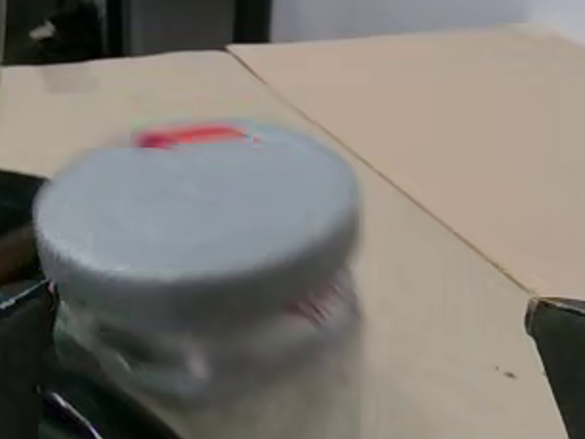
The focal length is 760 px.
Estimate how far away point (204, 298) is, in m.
0.096
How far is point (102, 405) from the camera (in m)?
0.118
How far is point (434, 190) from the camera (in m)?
0.460
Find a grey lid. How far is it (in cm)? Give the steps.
Location: (200, 231)
Opposite edges: (35, 226), (357, 226)
Span in the image = 357 - 35 = 322 px
Actual span: about 4.4 cm
Distance = focal length * actual span / span in the image = 760 * 4.4 / 322 = 10.4 cm
